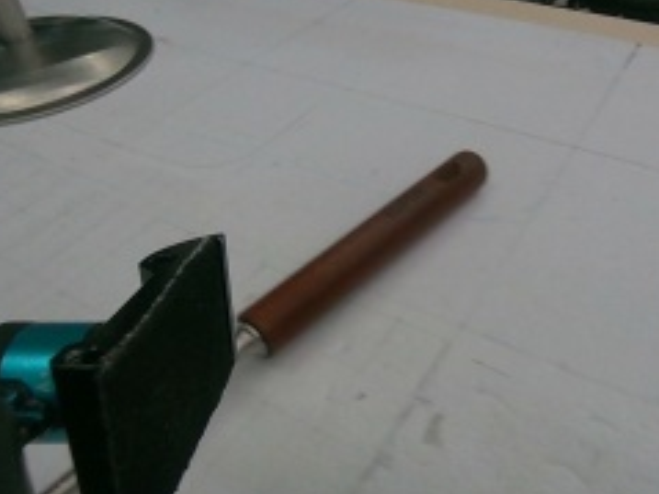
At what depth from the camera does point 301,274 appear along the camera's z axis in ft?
0.66

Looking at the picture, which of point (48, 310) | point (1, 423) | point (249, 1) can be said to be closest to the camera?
point (1, 423)

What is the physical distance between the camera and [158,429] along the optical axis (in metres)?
0.08

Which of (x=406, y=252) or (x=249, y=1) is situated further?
(x=249, y=1)

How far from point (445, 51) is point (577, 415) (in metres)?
0.25

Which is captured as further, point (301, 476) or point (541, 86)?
point (541, 86)

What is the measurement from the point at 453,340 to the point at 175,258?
125mm

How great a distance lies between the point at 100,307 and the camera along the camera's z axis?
223mm

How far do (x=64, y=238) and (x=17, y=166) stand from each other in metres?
0.07

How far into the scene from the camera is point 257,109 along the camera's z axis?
323 millimetres

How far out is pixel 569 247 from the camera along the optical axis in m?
0.22

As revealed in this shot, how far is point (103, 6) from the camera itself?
462 millimetres

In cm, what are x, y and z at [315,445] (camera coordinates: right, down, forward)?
(-0.3, 5.7, 17.3)

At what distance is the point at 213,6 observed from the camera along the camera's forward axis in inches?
17.41

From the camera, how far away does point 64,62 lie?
36.7cm

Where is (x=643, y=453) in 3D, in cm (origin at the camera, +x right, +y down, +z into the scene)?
(8.7, 5.8, 15.8)

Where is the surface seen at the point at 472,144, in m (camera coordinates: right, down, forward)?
(0.069, -0.048, 0.279)

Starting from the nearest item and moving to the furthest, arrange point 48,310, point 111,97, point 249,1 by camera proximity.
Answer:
point 48,310, point 111,97, point 249,1

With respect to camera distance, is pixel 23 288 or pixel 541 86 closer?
pixel 23 288

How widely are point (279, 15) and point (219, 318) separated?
14.44 inches

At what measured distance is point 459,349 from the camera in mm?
192

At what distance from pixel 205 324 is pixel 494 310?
0.439 feet

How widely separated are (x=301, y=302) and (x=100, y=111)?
0.20 meters
